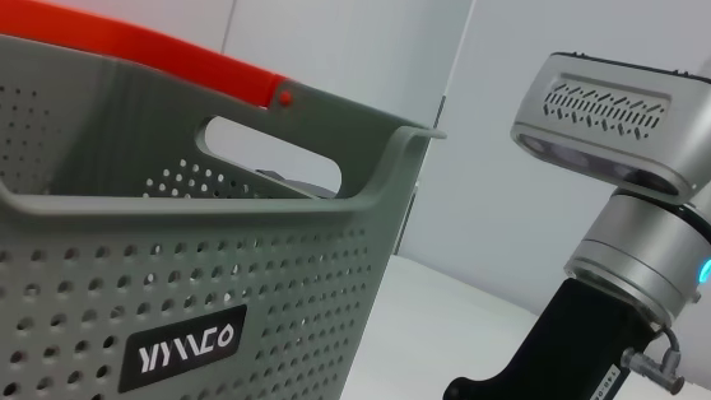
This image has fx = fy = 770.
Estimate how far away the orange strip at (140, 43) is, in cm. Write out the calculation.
True span ≈ 2.2 cm
Opposite edges: (135, 62), (145, 29)
Span in pixels = sqrt((145 - 135)^2 + (62 - 29)^2) = 34 px
Distance from the camera = focal length * true span / span in pixels = 770 * 2.2 / 34 = 49.8 cm
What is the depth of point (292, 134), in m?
0.476
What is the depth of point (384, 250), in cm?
39.8
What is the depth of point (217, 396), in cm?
30.6
